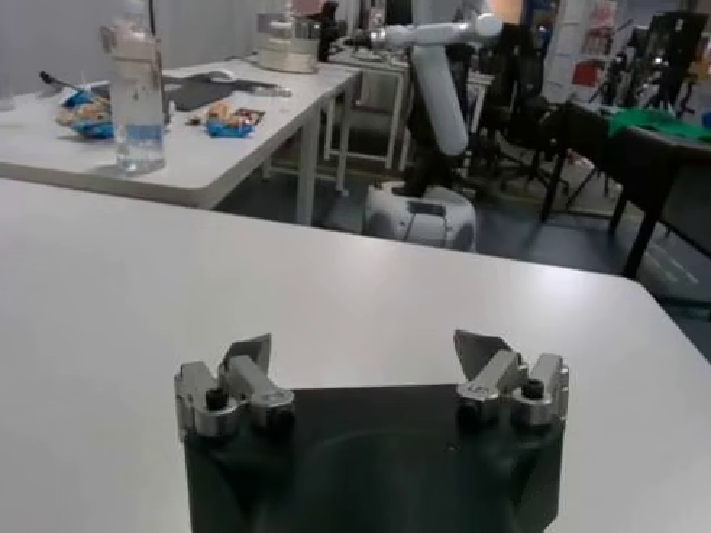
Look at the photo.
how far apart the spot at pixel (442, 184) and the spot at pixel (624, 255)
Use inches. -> Just about 45.9 inches.
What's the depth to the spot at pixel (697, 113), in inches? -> 222.3 inches from the camera.
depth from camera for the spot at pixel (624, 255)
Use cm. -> Its depth is about 275.2 centimetres.
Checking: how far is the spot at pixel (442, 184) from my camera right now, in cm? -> Looks like 271.5 centimetres.
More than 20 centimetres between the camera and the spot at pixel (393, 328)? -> yes
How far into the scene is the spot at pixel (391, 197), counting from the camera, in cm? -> The spot at pixel (391, 197) sits about 232.8 centimetres away.
